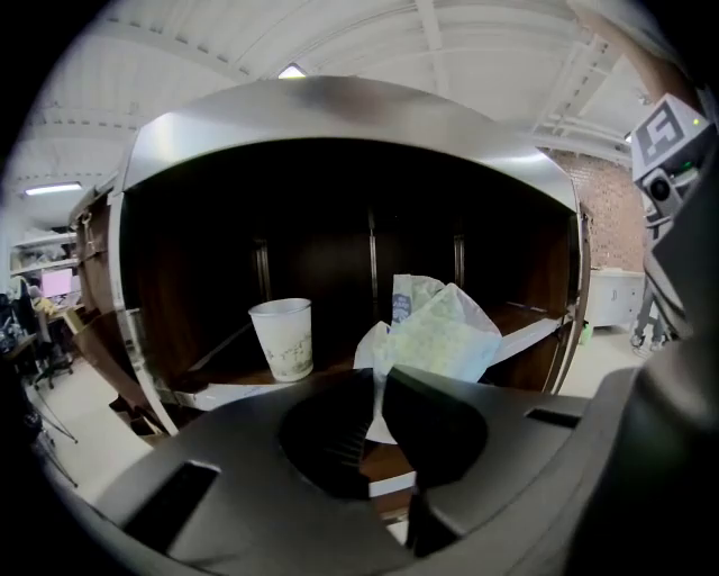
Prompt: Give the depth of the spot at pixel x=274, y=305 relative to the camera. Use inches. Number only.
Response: 8.1

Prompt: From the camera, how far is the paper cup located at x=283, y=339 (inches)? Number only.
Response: 6.5

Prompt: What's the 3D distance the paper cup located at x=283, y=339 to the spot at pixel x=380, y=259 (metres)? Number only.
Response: 0.420

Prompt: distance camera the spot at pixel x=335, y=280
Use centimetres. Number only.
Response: 52.0

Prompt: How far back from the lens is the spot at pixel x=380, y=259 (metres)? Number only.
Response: 0.538

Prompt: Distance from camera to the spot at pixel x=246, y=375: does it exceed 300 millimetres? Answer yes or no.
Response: No

